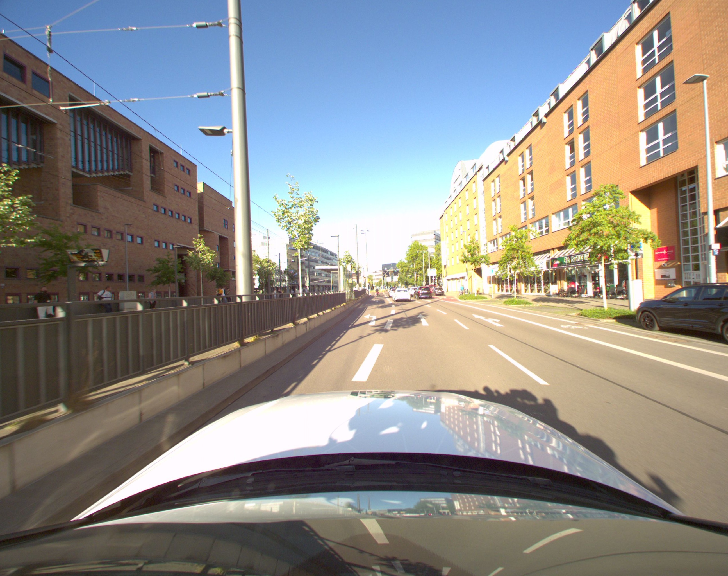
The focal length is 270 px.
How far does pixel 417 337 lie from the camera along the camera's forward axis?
8.53 m

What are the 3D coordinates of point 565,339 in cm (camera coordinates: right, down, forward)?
(571, 152, 790)

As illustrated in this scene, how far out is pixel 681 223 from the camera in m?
16.5

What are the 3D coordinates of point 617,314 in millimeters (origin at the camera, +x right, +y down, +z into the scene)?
(10780, 1190, 11839)

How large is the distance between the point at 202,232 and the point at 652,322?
57.6 m

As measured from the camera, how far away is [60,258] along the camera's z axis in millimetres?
20310

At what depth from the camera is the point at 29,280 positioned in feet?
70.2

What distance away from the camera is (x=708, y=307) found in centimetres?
726

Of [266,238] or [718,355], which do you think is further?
[266,238]

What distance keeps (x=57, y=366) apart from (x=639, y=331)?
13.7 metres

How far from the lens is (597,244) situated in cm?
1326

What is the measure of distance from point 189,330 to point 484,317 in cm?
1315

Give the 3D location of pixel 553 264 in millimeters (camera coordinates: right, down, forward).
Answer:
(17378, -2058, 25668)

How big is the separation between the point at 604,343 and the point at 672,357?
159 centimetres

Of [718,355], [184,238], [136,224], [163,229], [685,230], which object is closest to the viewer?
[718,355]

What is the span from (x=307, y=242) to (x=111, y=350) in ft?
32.6

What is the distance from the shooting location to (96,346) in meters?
2.69

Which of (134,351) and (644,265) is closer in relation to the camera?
(134,351)

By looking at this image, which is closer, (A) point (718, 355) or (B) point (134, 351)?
(B) point (134, 351)

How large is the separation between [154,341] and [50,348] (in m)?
1.07

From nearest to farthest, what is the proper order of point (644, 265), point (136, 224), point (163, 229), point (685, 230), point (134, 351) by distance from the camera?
point (134, 351) < point (685, 230) < point (644, 265) < point (136, 224) < point (163, 229)

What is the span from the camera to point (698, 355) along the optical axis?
6.08 meters

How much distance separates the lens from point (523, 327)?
10.3 m
